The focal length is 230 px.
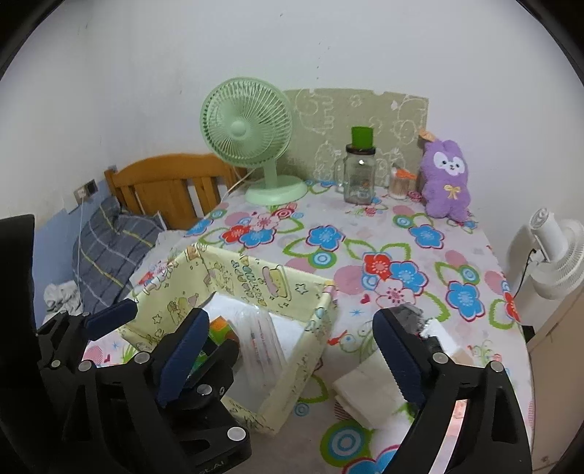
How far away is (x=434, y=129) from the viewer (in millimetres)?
451

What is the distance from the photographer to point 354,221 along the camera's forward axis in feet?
1.556

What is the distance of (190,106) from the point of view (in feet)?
2.025

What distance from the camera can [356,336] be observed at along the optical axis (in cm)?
26.5

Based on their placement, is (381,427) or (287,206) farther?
(287,206)

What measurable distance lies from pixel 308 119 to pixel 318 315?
570 millimetres

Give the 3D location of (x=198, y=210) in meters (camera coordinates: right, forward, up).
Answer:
(-0.399, 0.907, 0.172)

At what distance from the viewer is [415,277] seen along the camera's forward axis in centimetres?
32.8

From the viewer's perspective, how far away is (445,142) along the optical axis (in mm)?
445

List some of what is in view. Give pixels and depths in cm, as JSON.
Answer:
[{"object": "pale yellow cartoon-print fabric box", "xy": [237, 276], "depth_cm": 27.1}, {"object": "purple plush bunny", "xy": [447, 182], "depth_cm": 42.0}]

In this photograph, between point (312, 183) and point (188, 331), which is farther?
point (312, 183)

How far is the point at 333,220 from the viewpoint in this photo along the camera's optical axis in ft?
1.584

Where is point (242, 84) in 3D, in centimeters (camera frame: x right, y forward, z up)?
(-9.6, 35.4, 33.1)

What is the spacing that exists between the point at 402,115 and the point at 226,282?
1.915 ft

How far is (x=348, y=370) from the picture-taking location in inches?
9.05

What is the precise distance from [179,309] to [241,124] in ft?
1.186

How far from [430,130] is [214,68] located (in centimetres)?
67.4
